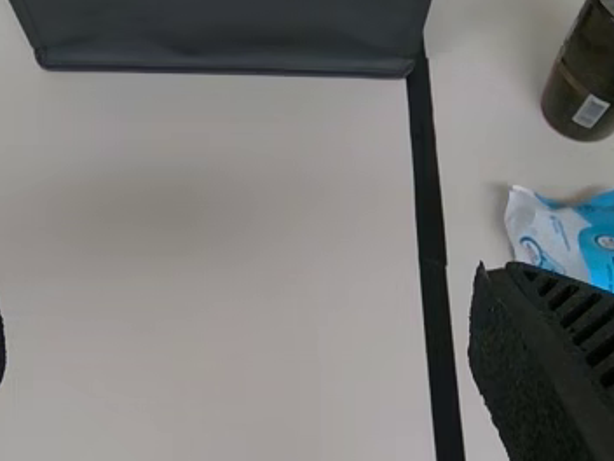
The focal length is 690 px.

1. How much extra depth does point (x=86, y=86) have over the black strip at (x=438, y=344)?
Around 7.9cm deeper.
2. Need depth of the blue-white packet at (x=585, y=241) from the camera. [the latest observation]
43.8cm.
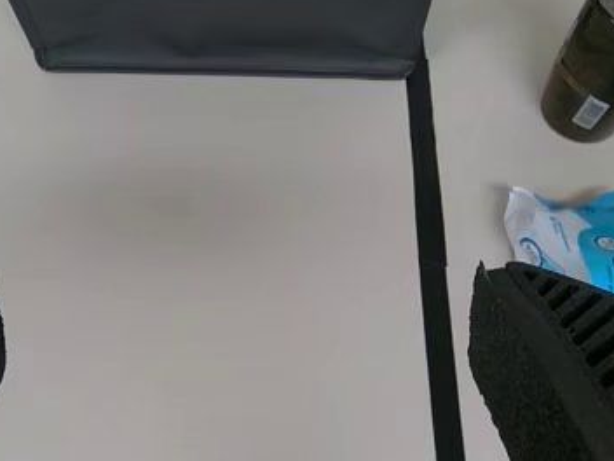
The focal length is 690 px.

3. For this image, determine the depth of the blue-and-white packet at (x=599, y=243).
43.4cm, roughly.
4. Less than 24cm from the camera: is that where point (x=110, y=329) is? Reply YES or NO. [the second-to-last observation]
NO
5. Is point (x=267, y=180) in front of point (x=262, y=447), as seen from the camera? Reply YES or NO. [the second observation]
NO
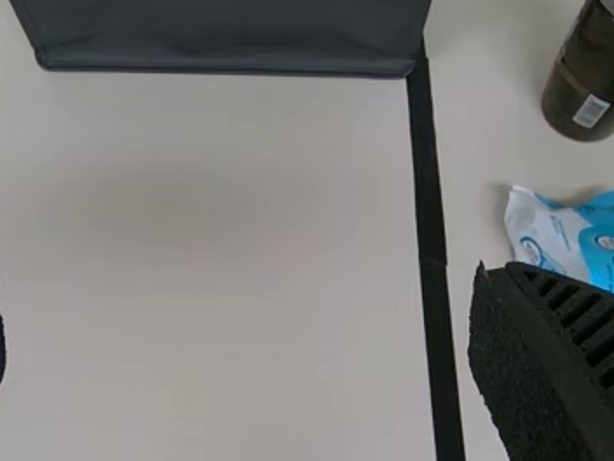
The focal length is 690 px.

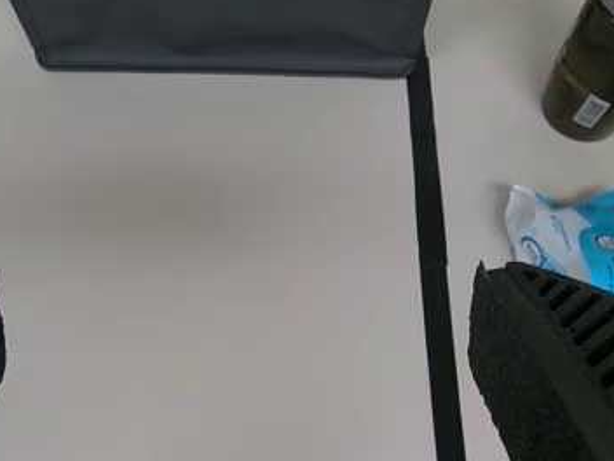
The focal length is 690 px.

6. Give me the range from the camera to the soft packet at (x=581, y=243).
It's 43.8cm away.
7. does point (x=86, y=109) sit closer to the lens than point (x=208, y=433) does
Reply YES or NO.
NO
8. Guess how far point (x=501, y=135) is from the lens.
It's about 53.5cm away.
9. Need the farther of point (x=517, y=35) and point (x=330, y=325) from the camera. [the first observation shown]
Point (x=517, y=35) is more distant.
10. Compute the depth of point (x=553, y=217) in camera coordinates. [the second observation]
About 44.7cm from the camera.
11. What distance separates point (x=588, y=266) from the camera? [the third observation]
43.3cm, roughly.
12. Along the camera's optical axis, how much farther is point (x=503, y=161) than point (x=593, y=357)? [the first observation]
43.5cm farther.
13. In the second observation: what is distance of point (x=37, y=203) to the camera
48.8cm, roughly.
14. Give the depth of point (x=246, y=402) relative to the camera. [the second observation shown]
It's about 43.3cm away.
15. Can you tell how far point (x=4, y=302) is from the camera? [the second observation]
It's about 45.3cm away.
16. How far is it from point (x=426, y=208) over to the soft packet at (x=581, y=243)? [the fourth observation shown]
Somewhere around 11.1cm.
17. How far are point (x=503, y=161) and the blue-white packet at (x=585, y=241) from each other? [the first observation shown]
I get 10.8cm.
